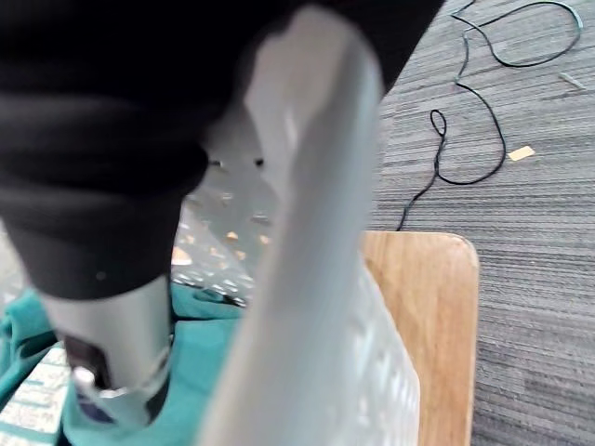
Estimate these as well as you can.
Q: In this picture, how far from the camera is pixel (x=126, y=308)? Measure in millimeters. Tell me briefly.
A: From the lens, pixel (x=126, y=308) is about 70 millimeters away.
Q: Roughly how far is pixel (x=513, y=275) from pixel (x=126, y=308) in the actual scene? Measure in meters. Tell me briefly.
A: From pixel (x=513, y=275) to pixel (x=126, y=308) it is 0.694 meters.
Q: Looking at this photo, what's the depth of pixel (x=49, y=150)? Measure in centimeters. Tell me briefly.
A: Looking through the camera, pixel (x=49, y=150) is about 4.7 centimeters away.
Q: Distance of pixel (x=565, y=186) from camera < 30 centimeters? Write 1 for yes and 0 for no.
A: 0
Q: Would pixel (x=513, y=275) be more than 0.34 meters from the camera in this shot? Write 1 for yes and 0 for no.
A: 1
